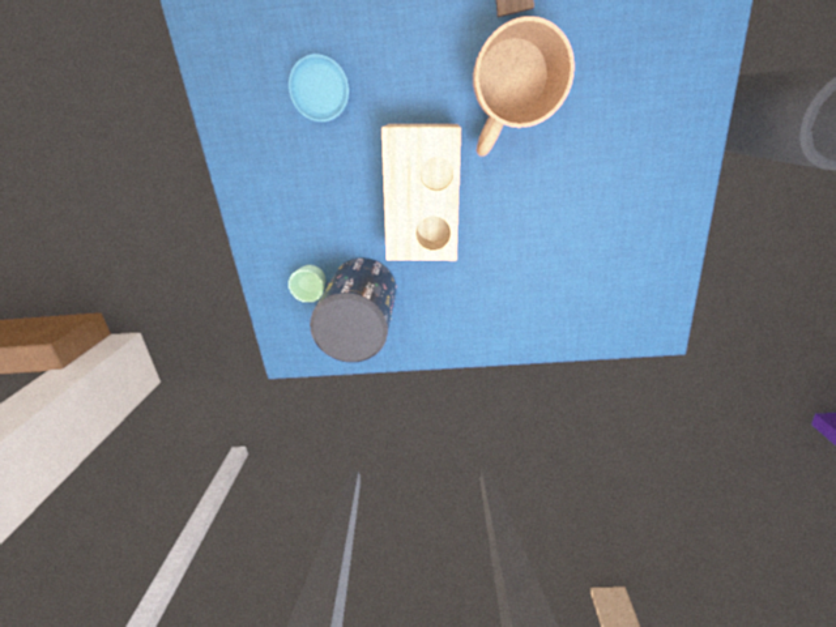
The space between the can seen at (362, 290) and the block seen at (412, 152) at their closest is 0.026 m.
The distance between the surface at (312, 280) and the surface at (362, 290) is 0.120 m.
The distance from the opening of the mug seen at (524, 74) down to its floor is 0.066 m.
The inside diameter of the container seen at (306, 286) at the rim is 0.036 m.
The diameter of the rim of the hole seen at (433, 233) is 0.034 m.
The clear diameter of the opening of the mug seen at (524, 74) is 0.072 m.
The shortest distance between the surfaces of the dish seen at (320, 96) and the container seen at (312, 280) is 0.151 m.
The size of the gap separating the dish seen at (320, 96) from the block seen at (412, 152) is 0.043 m.
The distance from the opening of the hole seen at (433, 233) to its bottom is 0.034 m.
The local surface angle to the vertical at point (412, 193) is 90 deg.
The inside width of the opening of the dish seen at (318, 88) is 0.053 m.
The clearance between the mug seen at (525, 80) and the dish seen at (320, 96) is 0.116 m.
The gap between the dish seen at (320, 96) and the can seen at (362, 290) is 0.142 m.
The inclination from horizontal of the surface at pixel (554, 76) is 85 deg.
